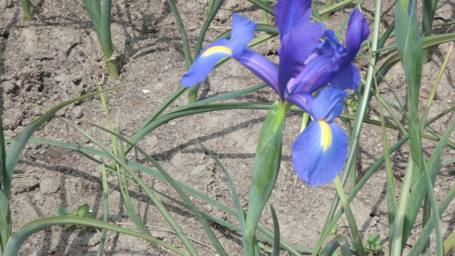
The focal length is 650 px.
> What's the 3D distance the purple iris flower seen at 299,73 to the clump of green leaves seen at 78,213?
About 23.6 cm
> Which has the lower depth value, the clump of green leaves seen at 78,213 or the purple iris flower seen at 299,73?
The purple iris flower
